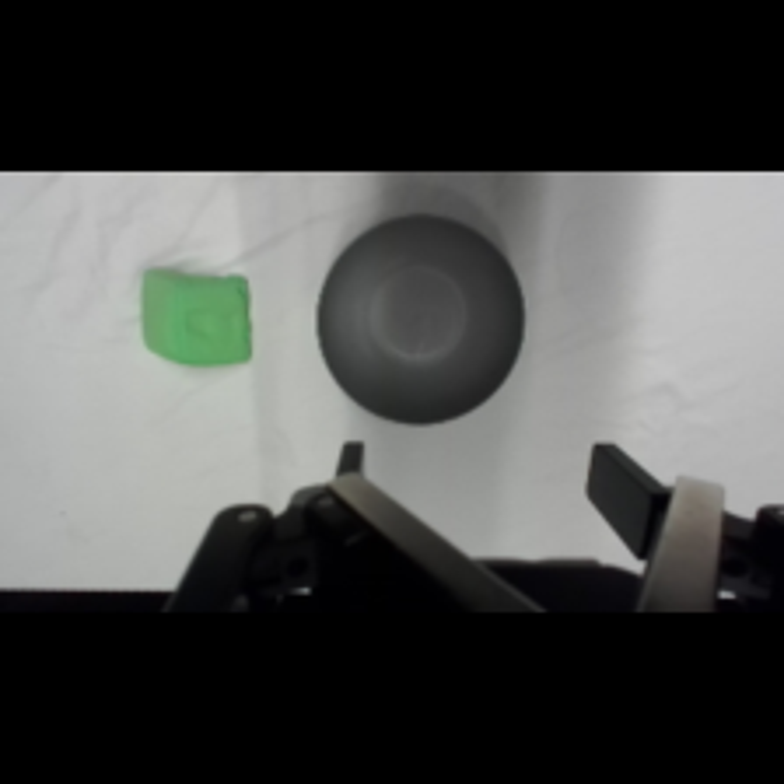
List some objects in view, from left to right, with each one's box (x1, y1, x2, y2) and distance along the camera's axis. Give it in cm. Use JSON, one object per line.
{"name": "green block", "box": [144, 270, 252, 368], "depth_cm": 37.7}
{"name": "dark gray bowl", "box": [318, 217, 525, 424], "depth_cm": 41.5}

